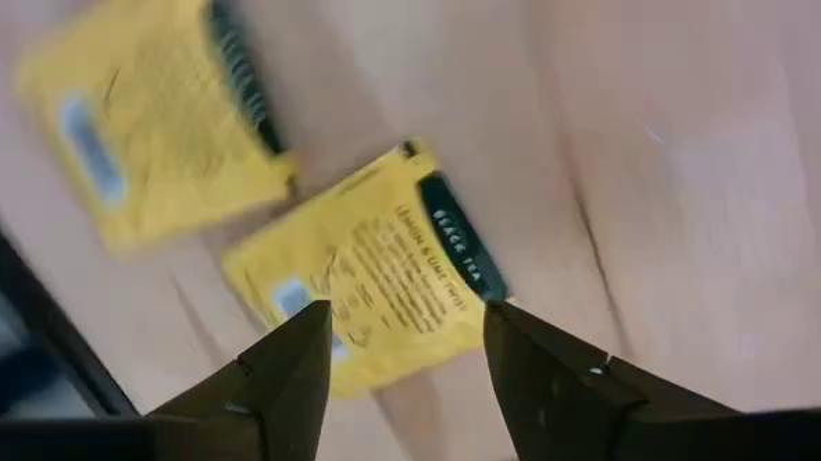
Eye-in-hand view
How far forward until the jaws are level with the yellow packet near x=374, y=249, in centimetres?
=> The yellow packet near x=374, y=249 is 2.9 cm ahead.
Does the hand's line of travel pass the yellow packet near x=374, y=249 at a distance of 3 cm or less?
=> yes
